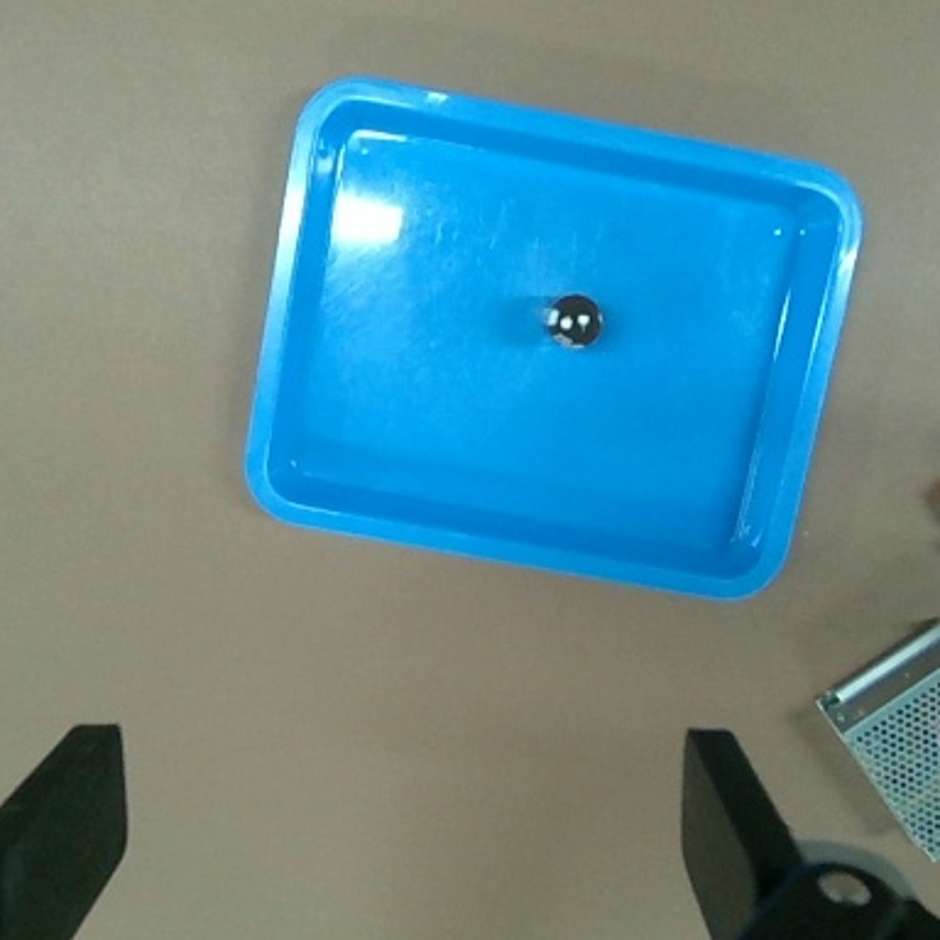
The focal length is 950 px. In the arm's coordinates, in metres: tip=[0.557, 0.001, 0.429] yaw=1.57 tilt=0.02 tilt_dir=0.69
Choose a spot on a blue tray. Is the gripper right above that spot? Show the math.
Blue tray: at (424, 419)
Going straight down, the gripper lands at: (438, 452)
Error right in the picture ≈ -0.008 m
Error up in the picture ≈ 0.020 m
Picture right, in the arm's axes = (cos(yaw), sin(yaw)) = (cos(1.57), sin(1.57)) = (0.001, 1.000)
Picture up, in the arm's axes = (-sin(yaw), cos(yaw)) = (-1.000, 0.001)
Move = error right × picture right + error up × picture up = -0.008 × (0.001, 1.000) + 0.020 × (-1.000, 0.001) = (-0.020, -0.008) m
Target = tip + move = (0.557, 0.001) + (-0.020, -0.008) = (0.537, -0.007) m
Length of the move = √((-0.020)² + (-0.008)²) = 0.022 m
Lined up (within 0.02 m)? 0.022 ≥ 0.02, so no
